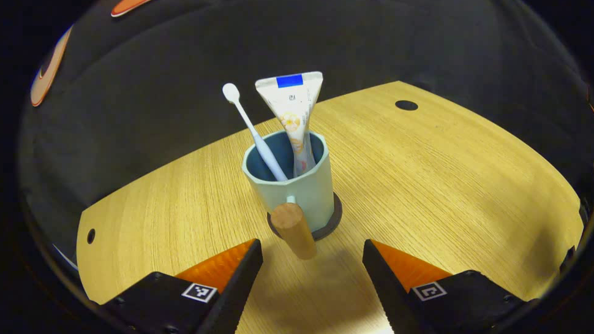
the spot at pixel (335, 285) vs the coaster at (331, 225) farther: the coaster at (331, 225)
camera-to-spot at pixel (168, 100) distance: 11 in
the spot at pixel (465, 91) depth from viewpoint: 13 in
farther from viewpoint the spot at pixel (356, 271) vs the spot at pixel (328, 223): the spot at pixel (328, 223)
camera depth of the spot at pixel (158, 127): 12 in
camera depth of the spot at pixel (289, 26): 11 in
